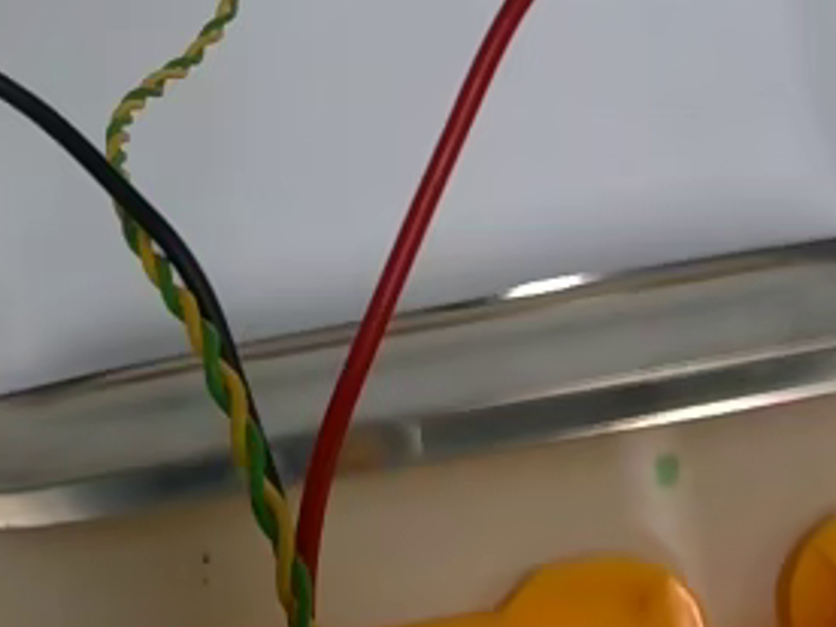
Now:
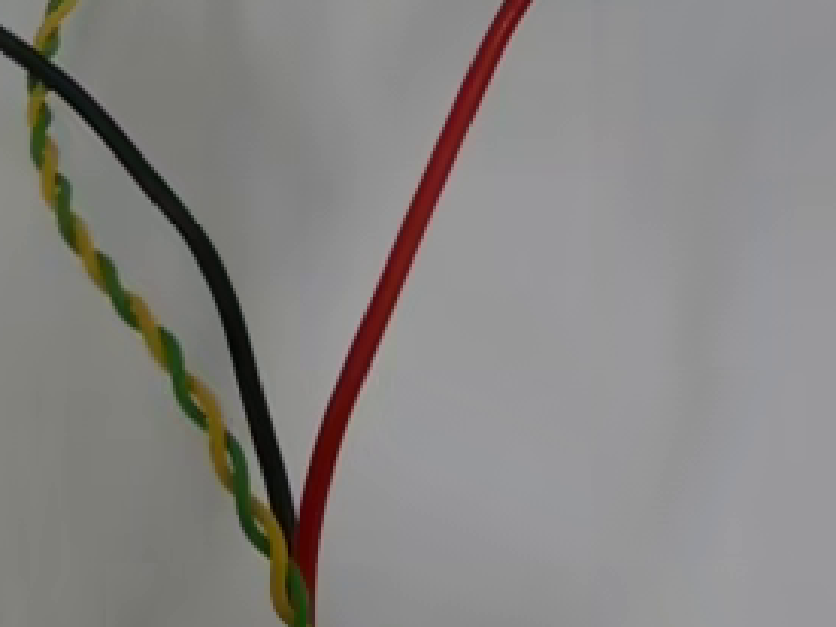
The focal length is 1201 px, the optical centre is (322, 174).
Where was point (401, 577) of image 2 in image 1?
[188, 11]
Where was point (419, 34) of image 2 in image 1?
out of view
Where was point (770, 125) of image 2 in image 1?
out of view
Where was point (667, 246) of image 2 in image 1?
out of view
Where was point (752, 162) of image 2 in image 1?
out of view
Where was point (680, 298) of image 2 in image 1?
out of view
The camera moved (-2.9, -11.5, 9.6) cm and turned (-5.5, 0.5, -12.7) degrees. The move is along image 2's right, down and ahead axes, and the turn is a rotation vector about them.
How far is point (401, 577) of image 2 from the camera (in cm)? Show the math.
Same point in image 1: (188, 11)
Lens distortion: small
Without the rotation = (188, 11) rotated by (5.5, -0.5, 12.7) degrees = (228, -135)
Shift in y = -135 - 577 = -712 px
Pixels from centre = -135 - 174 = -309 px
Depth = (focal length * move down - pixels from centre * move ahead) / shift = (1201 * (-11.5) - (-309) * 9.6) / (-712) = (-13811.5 - (-2966.4)) / (-712) = -10845.1 / (-712) = 15.2 cm
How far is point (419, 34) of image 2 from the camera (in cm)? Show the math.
Same point in image 1: out of view, so can't triangulate
Estimated depth: about 12.8 cm
